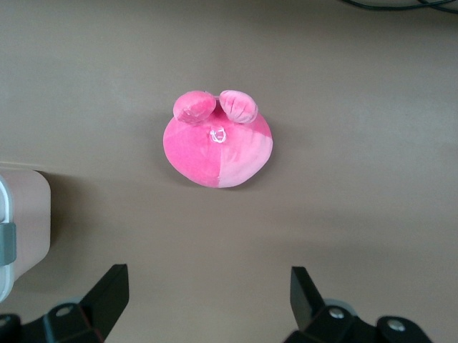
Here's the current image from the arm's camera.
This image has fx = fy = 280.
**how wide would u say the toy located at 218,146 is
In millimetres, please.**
184 mm

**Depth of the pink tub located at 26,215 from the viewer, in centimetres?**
46.8 cm

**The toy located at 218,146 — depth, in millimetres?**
403 mm

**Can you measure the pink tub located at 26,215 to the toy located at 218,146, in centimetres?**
35.6 cm

